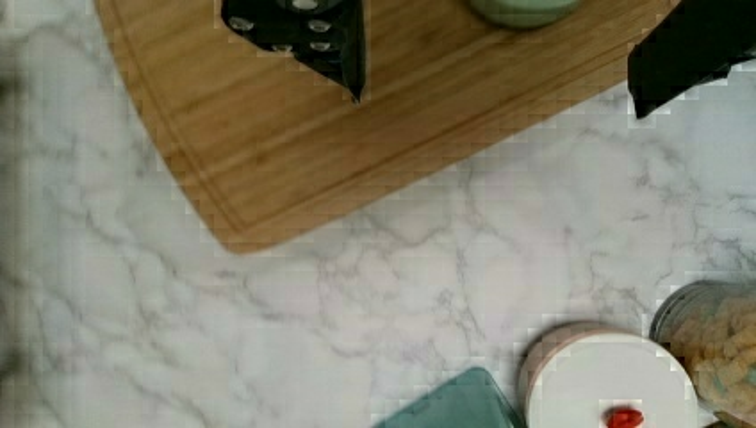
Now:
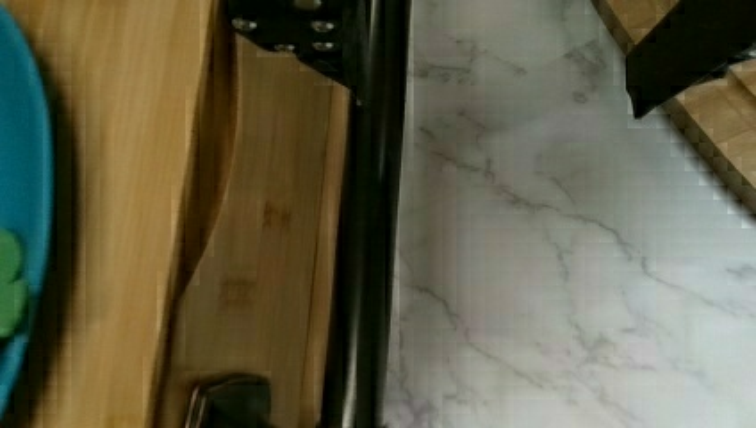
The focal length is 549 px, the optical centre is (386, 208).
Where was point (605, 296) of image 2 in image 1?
[155, 294]
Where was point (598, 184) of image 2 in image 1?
[151, 228]
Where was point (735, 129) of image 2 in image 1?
[207, 203]
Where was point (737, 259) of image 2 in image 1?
[220, 269]
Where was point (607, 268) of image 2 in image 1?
[156, 278]
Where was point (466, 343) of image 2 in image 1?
[79, 327]
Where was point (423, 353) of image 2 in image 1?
[54, 336]
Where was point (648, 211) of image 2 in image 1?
[177, 244]
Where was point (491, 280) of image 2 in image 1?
[92, 289]
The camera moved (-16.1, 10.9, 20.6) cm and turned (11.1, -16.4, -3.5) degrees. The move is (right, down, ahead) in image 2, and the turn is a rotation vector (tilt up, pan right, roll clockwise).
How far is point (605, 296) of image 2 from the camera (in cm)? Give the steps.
In image 1: (155, 294)
Lens distortion: small
Corrected for the turn = (155, 294) rotated by (-11.1, 16.4, 3.5) degrees = (310, 388)
Disparity in x = 310 − 605 = -295 px
Pixels from centre = 310 − 386 = -76 px
Depth = (focal length × move right − pixels from centre × move ahead) ÷ disparity = (549 × (-16.1) − (-76) × 20.6) ÷ (-295) = (-8838.9 − (-1565.6)) ÷ (-295) = -7273.3 ÷ (-295) = 24.7 cm
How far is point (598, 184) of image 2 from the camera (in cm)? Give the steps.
In image 1: (151, 228)
Lens distortion: small
Corrected for the turn = (151, 228) rotated by (-11.1, 16.4, 3.5) degrees = (314, 322)
Disparity in x = 314 − 598 = -284 px
Pixels from centre = 314 − 386 = -72 px
Depth = (focal length × move right − pixels from centre × move ahead) ÷ disparity = (549 × (-16.1) − (-72) × 20.6) ÷ (-284) = (-8838.9 − (-1483.2)) ÷ (-284) = -7355.7 ÷ (-284) = 25.9 cm
